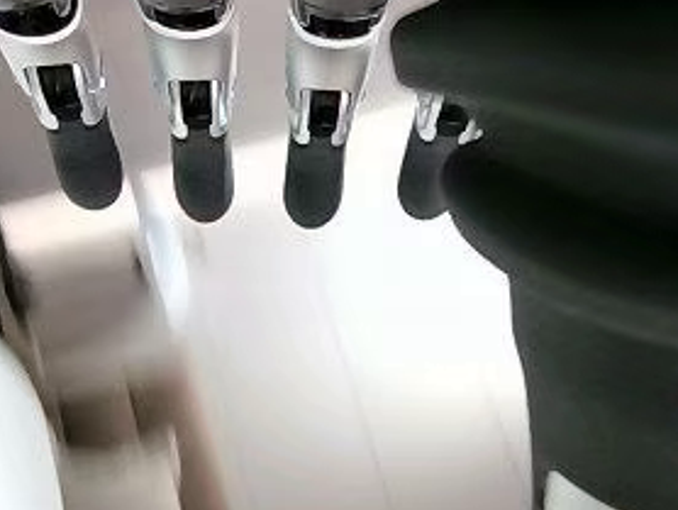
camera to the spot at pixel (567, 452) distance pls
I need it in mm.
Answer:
79 millimeters.
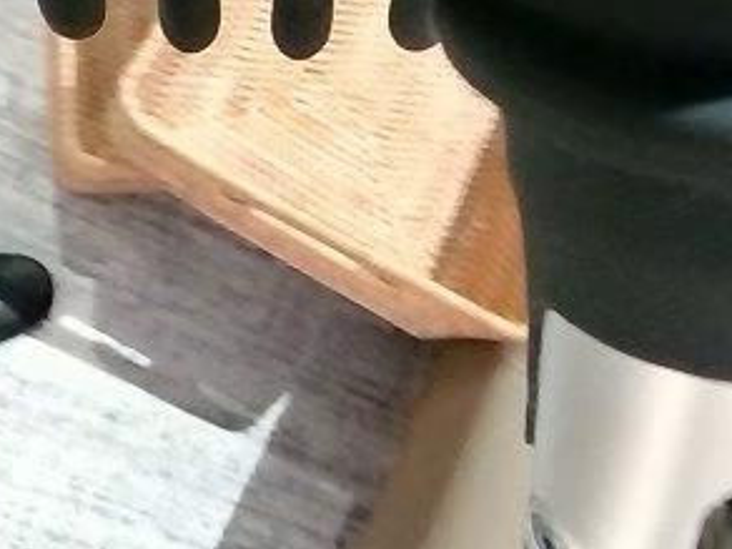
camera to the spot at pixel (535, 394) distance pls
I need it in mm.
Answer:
93 millimeters.
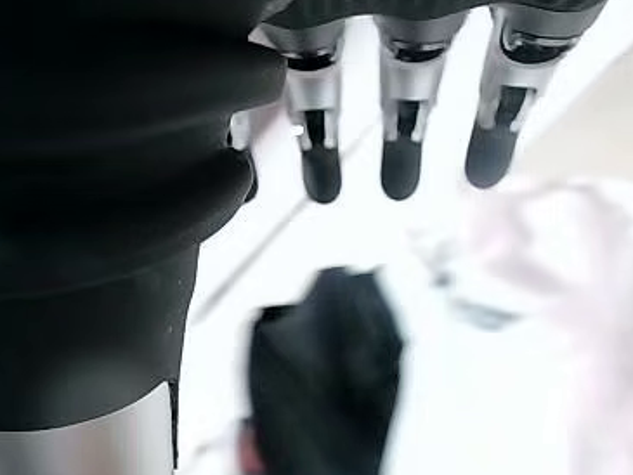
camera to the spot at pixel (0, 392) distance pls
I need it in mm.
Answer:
62 millimeters.
